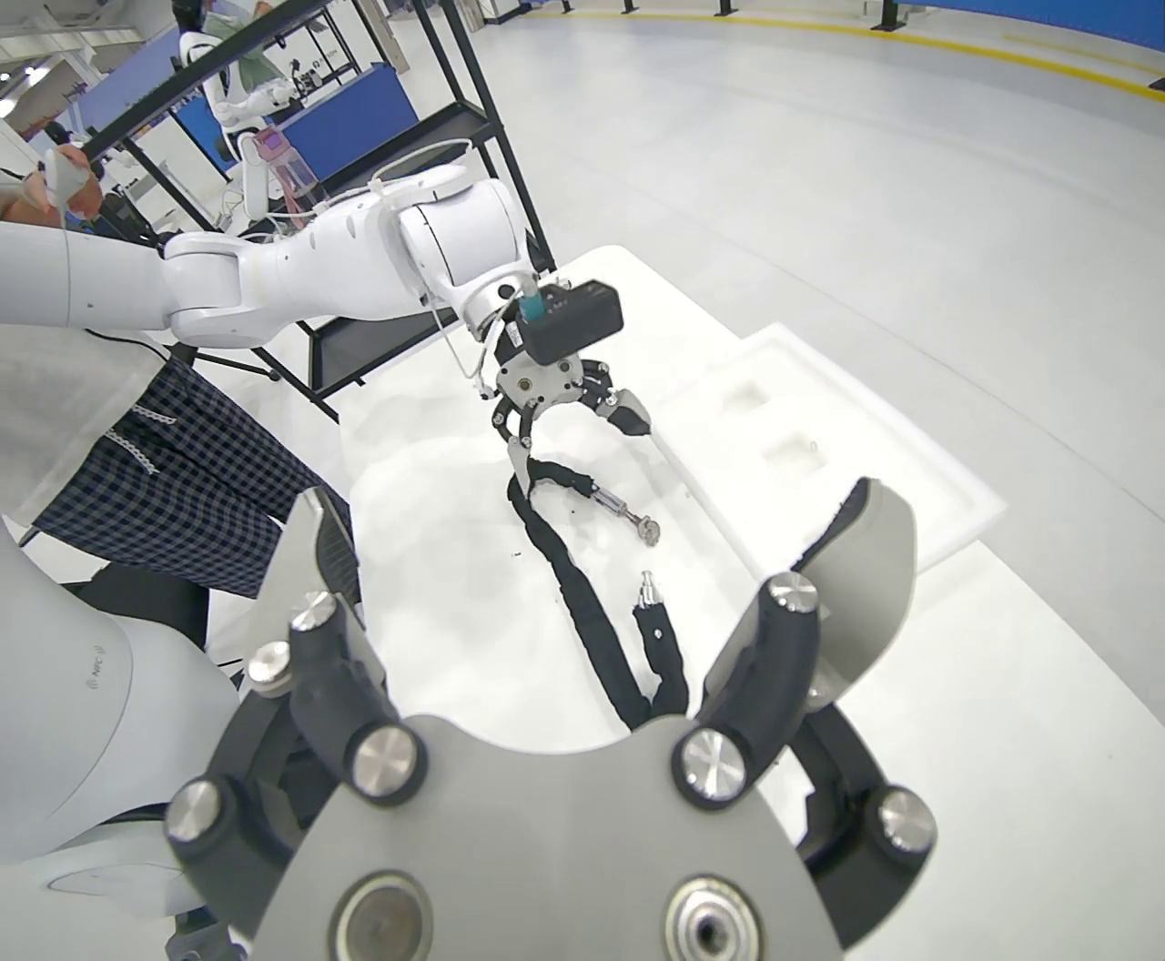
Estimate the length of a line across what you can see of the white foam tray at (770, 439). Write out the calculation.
Actual size ≈ 21.2 cm
Edges: (725, 537), (896, 412)
Size in pixels = sqrt((896 - 725)^2 + (537 - 412)^2) = 212 px
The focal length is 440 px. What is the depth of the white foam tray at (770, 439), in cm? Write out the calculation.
Distance = focal length * actual size / size in pixels = 440 * 21.2 / 212 = 44.0 cm
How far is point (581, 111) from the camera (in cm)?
278.0
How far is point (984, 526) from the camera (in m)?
0.347
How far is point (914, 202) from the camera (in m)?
1.438
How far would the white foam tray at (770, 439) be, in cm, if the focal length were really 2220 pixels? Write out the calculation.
Distance = focal length * actual size / size in pixels = 2220 * 21.2 / 212 = 222.0 cm
